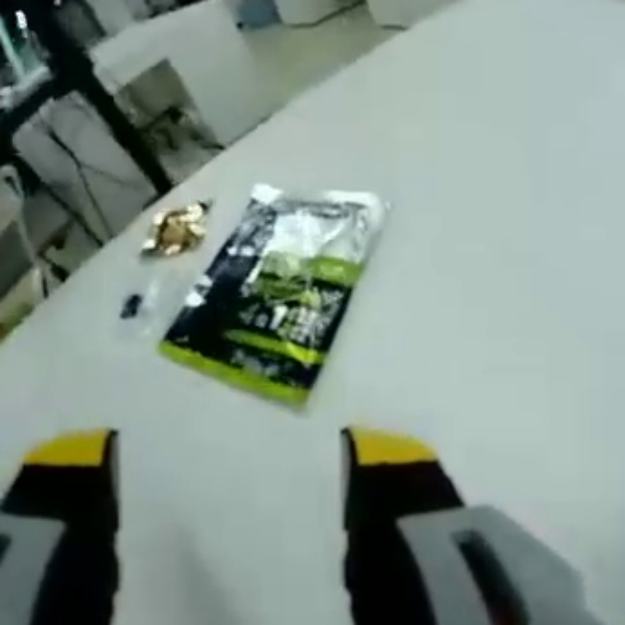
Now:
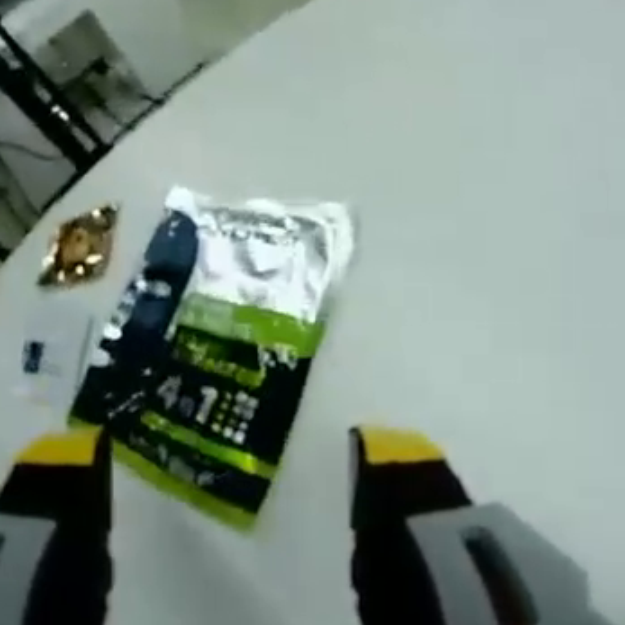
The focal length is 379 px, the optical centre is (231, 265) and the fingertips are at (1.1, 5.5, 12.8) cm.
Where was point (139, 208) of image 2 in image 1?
[228, 202]
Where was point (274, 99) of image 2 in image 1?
[336, 128]
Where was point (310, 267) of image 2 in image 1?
[357, 233]
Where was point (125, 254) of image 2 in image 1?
[216, 233]
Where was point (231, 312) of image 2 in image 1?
[299, 261]
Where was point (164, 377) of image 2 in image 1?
[246, 305]
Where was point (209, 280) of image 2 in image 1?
[284, 242]
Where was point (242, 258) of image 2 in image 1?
[309, 228]
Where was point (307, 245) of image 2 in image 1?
[355, 220]
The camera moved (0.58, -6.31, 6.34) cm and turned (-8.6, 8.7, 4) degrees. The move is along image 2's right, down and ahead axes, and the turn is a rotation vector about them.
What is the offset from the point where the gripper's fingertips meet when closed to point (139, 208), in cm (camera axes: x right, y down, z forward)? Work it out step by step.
Same point in image 1: (228, 202)
Lens distortion: small
Without the rotation = (228, 202) rotated by (8.6, -8.7, -4) degrees = (162, 143)
Shift in y = 143 - 208 = -65 px
Pixels from centre = 143 - 265 = -122 px
Depth = (focal length * move down - pixels from centre * move ahead) / shift = (379 * (-6.31) - (-122) * 6.34) / (-65) = (-2391.49 - (-773.48)) / (-65) = -1618.01 / (-65) = 24.9 cm
Right of the camera: about -6.2 cm
Down from the camera: about -3.9 cm
Offset = (right, down, depth) - fingertips = (-6.2, -3.9, 24.9) - (1.1, 5.5, 12.8) = (-7.3, -9.4, 12.1) cm
Would the fingertips close on that exact spot? no
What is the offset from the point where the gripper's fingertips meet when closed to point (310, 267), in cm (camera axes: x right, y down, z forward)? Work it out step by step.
Same point in image 1: (357, 233)
Lens distortion: small
Without the rotation = (357, 233) rotated by (8.6, -8.7, -4) degrees = (294, 170)
Shift in y = 170 - 267 = -97 px
Pixels from centre = 170 - 265 = -95 px
Depth = (focal length * move down - pixels from centre * move ahead) / shift = (379 * (-6.31) - (-95) * 6.34) / (-97) = (-2391.49 - (-602.3)) / (-97) = -1789.19 / (-97) = 18.4 cm
Right of the camera = (x - centre x) * depth / focal length = (310 - 231) * 18.4 / 379 = 3.8 cm
Down from the camera = (y - centre y) * depth / focal length = (267 - 265) * 18.4 / 379 = 0.1 cm
Offset = (right, down, depth) - fingertips = (3.8, 0.1, 18.4) - (1.1, 5.5, 12.8) = (2.7, -5.4, 5.6) cm
Would the fingertips close on that exact spot? no
